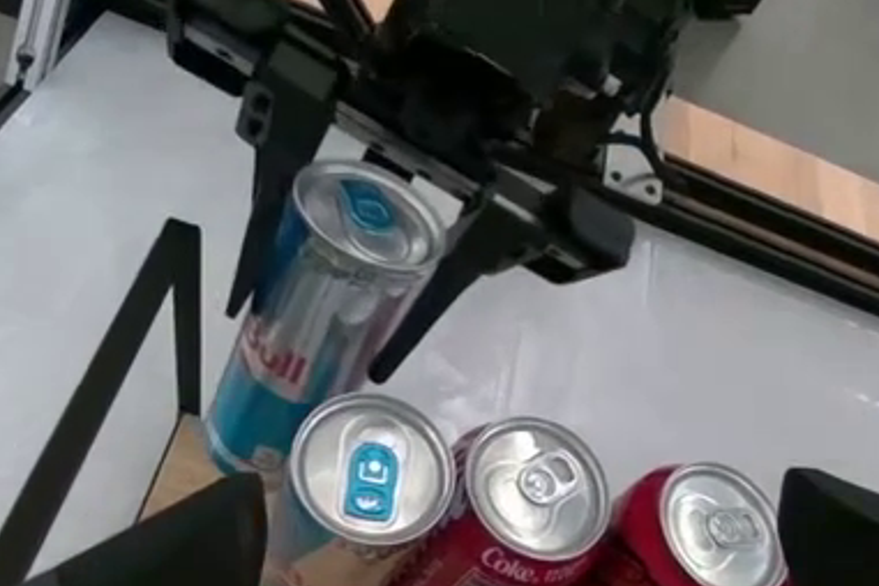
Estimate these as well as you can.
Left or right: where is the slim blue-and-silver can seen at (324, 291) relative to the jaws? left
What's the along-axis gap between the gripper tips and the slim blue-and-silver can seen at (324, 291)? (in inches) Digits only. 5.2
